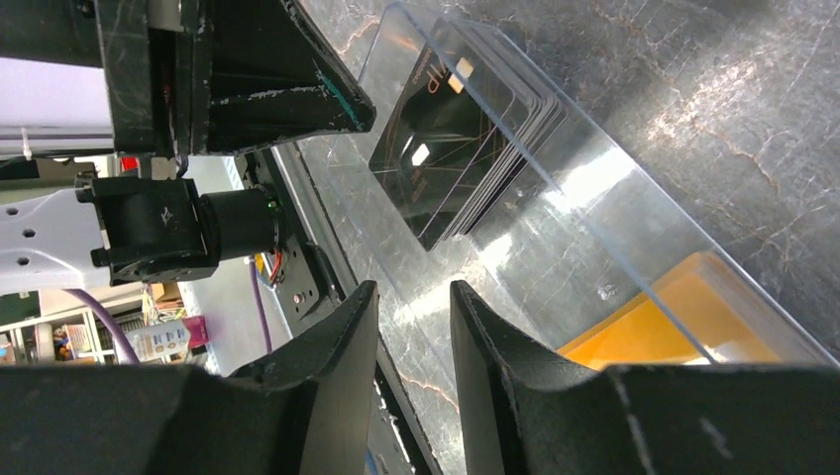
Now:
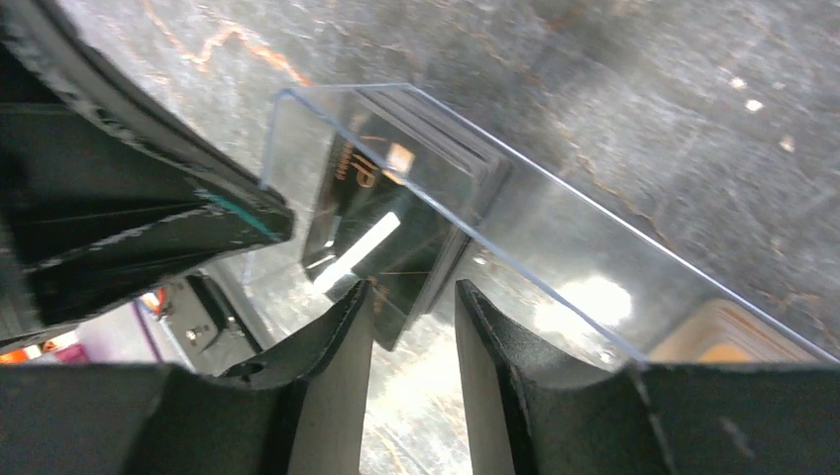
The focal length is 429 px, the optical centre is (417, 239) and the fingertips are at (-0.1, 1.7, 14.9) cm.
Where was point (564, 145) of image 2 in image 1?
[663, 91]
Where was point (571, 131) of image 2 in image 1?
[672, 76]
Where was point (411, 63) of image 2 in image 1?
[523, 31]
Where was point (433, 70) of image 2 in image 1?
[543, 35]
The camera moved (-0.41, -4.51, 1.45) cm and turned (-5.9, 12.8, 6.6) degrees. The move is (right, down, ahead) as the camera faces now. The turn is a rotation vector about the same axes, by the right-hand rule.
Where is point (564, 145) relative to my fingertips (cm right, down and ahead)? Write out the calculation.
In image 1: (663, 91)
Lens distortion: small
Corrected for the turn = (663, 91) rotated by (5.9, -12.8, -6.6) degrees = (537, 35)
Parallax in y = 35 − 145 = -110 px
Pixels from centre = 35 − 239 = -204 px
Depth = (focal length × move down − pixels from centre × move ahead) / parallax = (429 × (-4.51) − (-204) × 1.45) / (-110) = (-1934.79 − (-295.8)) / (-110) = -1638.99 / (-110) = 14.9 cm
Right of the camera = (x − centre x) × depth / focal length = (564 − 417) × 14.9 / 429 = 5.1 cm
Down from the camera = (y − centre y) × depth / focal length = (145 − 239) × 14.9 / 429 = -3.3 cm
Offset = (right, down, depth) − fingertips = (5.1, -3.3, 14.9) − (-0.1, 1.7, 14.9) = (5.2, -5.0, 0.0) cm
Between the fingers? no
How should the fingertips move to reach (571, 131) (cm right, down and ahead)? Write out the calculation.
In image 1: (672, 76)
Lens distortion: small
Corrected for the turn = (672, 76) rotated by (5.9, -12.8, -6.6) degrees = (543, 20)
Parallax in y = 20 − 131 = -111 px
Pixels from centre = 20 − 239 = -219 px
Depth = (focal length × move down − pixels from centre × move ahead) / parallax = (429 × (-4.51) − (-219) × 1.45) / (-111) = (-1934.79 − (-317.55)) / (-111) = -1617.24 / (-111) = 14.6 cm
Right of the camera = (x − centre x) × depth / focal length = (571 − 417) × 14.6 / 429 = 5.2 cm
Down from the camera = (y − centre y) × depth / focal length = (131 − 239) × 14.6 / 429 = -3.7 cm
Offset = (right, down, depth) − fingertips = (5.2, -3.7, 14.6) − (-0.1, 1.7, 14.9) = (5.3, -5.4, -0.3) cm
Between the fingers? no
